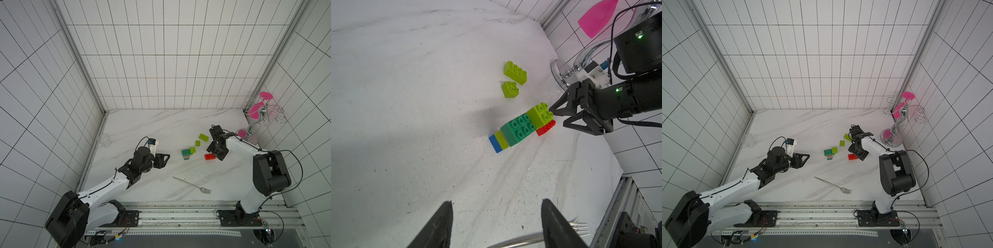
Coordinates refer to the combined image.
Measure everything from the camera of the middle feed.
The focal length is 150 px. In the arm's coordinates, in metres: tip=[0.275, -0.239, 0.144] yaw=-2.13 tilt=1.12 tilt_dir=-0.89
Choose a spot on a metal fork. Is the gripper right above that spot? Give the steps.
Metal fork: at (527, 241)
Going straight down, the gripper lands at: (437, 212)
Gap right in the image ≈ 0.149 m
Gap up in the image ≈ -0.035 m
Image right, in the arm's axes = (cos(yaw), sin(yaw)) = (cos(-2.13), sin(-2.13)) = (-0.531, -0.848)
Image up, in the arm's axes = (-sin(yaw), cos(yaw)) = (0.848, -0.531)
Move = gap right · image right + gap up · image up = 0.149 · (-0.531, -0.848) + (-0.035) · (0.848, -0.531) = (-0.109, -0.108) m
Goal = tip + move = (0.275, -0.239) + (-0.109, -0.108) = (0.166, -0.347) m
Distance to move = √((-0.109)² + (-0.108)²) = 0.153 m
Lined up (within 0.02 m)? 0.153 ≥ 0.02, so no
